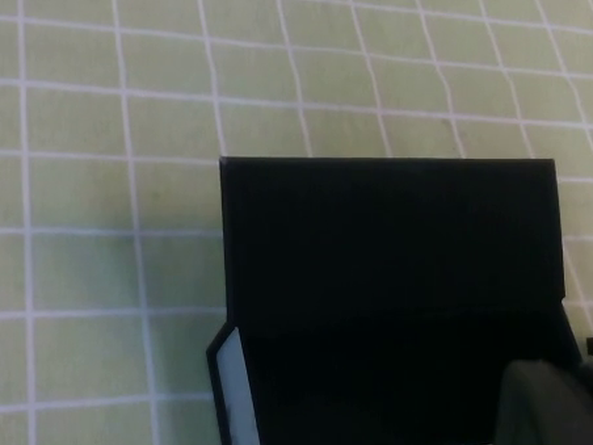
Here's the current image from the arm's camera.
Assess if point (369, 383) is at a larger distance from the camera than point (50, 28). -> nope
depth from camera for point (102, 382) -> approx. 326 millimetres
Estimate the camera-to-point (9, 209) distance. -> approx. 352 millimetres
